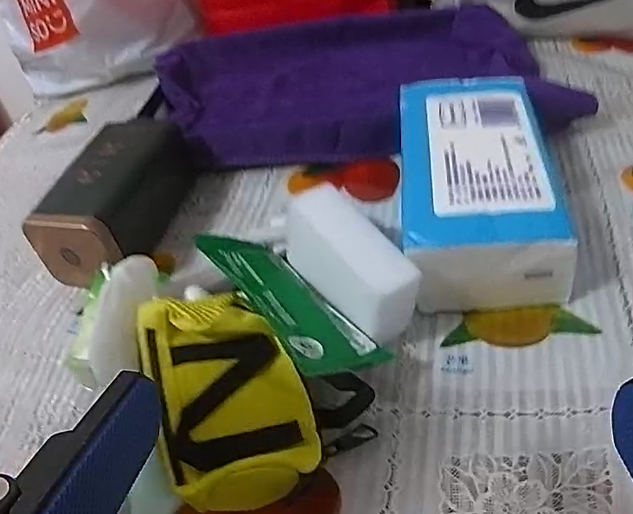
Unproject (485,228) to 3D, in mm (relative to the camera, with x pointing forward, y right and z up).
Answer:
(252, 83, 13)

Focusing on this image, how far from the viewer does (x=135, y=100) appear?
1.857 feet

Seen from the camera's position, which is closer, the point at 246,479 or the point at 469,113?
the point at 246,479

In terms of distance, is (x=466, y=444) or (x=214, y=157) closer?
(x=466, y=444)

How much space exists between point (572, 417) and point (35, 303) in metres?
0.365

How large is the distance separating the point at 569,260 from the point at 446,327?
0.076 metres

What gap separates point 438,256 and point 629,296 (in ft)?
0.392

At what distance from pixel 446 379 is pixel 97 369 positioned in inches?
6.80

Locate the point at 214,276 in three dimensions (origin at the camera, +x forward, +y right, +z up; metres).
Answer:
(0.331, -0.064, -0.013)

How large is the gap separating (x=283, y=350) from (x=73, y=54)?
19.66 inches

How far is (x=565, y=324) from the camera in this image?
0.872 ft

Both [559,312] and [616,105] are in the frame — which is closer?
[559,312]

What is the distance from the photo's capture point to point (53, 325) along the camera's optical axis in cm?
34.4

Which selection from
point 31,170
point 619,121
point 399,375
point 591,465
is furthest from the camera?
point 31,170

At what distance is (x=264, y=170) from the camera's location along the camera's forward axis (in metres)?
0.416

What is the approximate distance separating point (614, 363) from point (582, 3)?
1.306 feet

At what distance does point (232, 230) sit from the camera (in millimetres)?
378

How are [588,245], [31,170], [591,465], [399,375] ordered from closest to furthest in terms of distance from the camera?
[591,465], [399,375], [588,245], [31,170]

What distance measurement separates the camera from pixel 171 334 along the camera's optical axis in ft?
0.827

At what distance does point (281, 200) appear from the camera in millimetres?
389

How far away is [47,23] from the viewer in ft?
1.724

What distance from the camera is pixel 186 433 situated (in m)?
0.226

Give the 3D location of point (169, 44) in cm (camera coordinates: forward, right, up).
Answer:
(59.0, -18.4, 25.1)
